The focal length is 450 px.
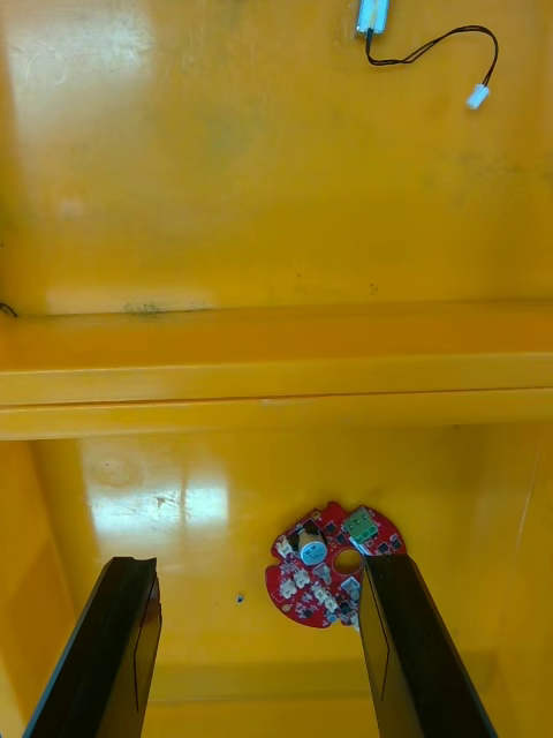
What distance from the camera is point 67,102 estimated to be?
20.0cm

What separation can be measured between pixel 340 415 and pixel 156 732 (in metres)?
0.31

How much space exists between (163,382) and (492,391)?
0.13 m

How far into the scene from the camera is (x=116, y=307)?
0.768 feet

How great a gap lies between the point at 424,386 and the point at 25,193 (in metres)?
0.20

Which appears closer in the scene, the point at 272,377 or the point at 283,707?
the point at 272,377

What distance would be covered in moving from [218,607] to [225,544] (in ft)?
0.18

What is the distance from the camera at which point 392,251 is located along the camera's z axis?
22.5 cm

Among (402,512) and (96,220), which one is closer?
(96,220)

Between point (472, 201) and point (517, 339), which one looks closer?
point (517, 339)

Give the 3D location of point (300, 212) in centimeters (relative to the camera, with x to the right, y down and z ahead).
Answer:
(1.7, -7.0, 21.8)

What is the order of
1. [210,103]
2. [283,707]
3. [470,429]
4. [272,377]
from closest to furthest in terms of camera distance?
[272,377] < [210,103] < [470,429] < [283,707]

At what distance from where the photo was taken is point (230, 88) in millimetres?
199

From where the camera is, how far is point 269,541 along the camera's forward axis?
0.29 meters

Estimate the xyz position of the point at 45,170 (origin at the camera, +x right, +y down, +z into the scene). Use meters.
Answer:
(-0.103, -0.088, 0.210)

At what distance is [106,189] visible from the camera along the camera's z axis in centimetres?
21.3

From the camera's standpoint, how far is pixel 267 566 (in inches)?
11.62

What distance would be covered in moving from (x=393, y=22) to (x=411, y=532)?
0.28 m

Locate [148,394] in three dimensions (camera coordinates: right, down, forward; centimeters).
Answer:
(-4.7, 1.5, 18.1)

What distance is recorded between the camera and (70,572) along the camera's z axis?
0.30 meters

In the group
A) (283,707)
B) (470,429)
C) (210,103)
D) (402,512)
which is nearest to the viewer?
(210,103)

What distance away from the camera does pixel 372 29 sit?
0.18 m

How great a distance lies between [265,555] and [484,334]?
194 millimetres
